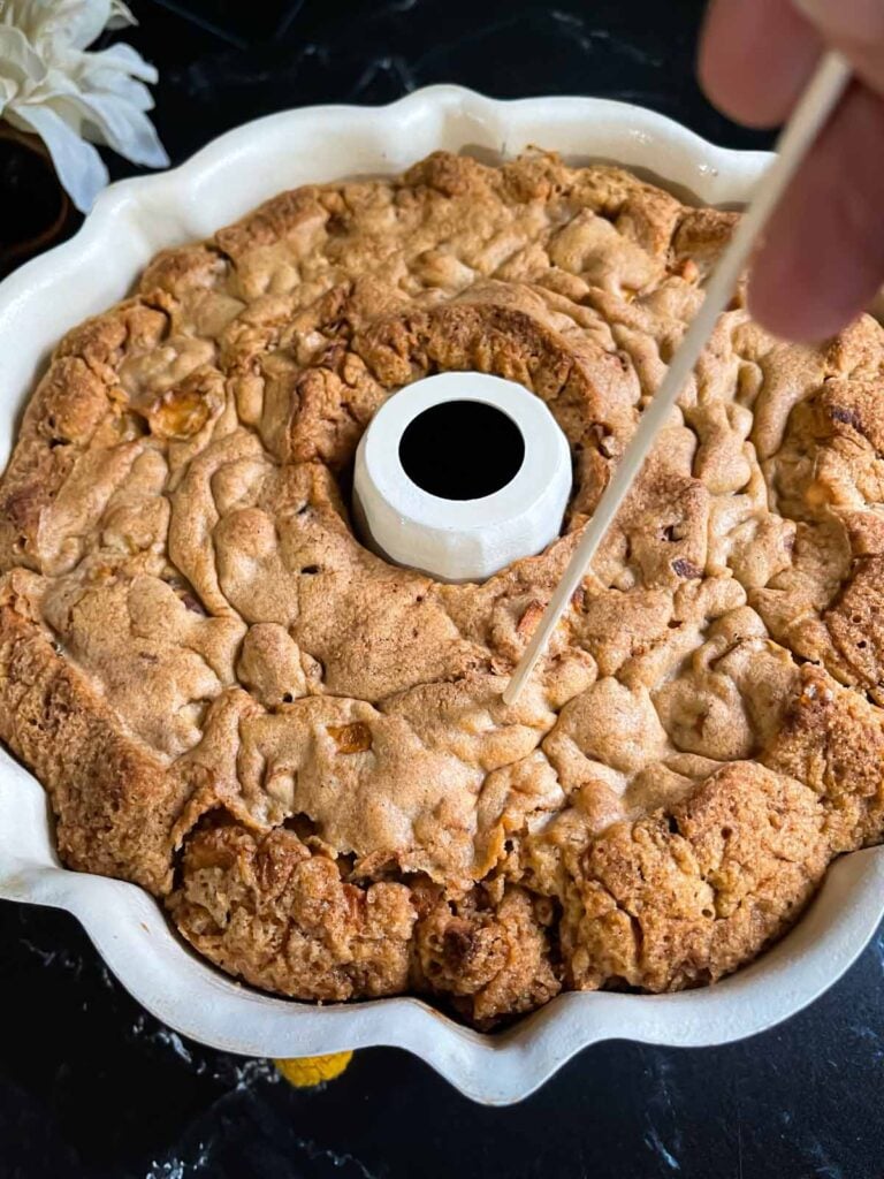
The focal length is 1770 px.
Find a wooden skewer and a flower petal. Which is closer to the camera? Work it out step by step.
Wooden skewer: at (692, 345), depth: about 35.1 cm
Flower petal: at (117, 128), depth: about 55.7 cm
Depths: 35.1 < 55.7
Closer: wooden skewer
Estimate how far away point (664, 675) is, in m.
0.45
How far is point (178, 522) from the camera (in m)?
0.48
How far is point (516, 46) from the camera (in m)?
0.69
